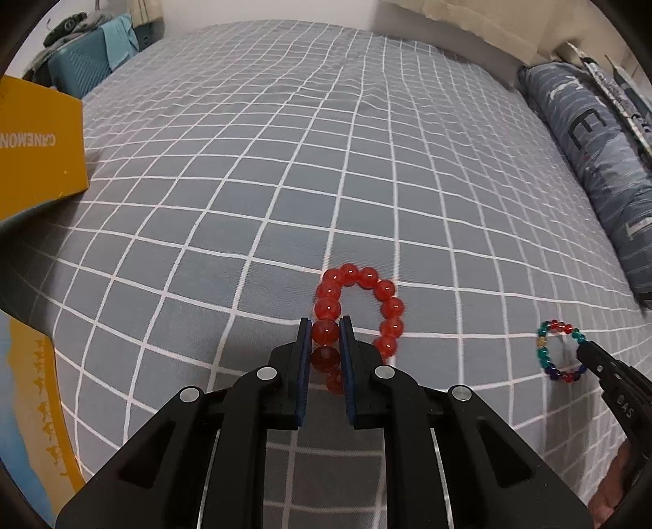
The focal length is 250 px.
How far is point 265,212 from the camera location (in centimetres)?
18.4

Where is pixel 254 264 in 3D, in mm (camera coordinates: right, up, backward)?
(-46, 2, -160)

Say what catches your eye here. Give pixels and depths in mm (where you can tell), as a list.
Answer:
- red bracelet (359, 313)
- bed (285, 163): 219 mm
- yellow box (37, 143)

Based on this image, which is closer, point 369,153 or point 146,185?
point 146,185

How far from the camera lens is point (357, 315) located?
0.150 m

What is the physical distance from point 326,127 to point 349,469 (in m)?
0.321

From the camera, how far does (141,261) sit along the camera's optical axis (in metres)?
0.147

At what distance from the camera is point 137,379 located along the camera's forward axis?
107 mm

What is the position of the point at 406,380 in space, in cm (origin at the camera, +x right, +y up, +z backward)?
(2.7, -3.7, -7.4)

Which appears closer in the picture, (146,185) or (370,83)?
(146,185)

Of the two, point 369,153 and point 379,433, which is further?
point 369,153

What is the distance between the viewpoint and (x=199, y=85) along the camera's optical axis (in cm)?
33.0

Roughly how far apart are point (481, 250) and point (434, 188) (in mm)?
80

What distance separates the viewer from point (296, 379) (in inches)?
3.10

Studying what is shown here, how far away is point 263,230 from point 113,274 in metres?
0.124

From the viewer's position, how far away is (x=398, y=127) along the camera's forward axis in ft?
0.966

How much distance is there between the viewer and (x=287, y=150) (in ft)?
0.758

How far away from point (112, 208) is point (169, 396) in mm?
181
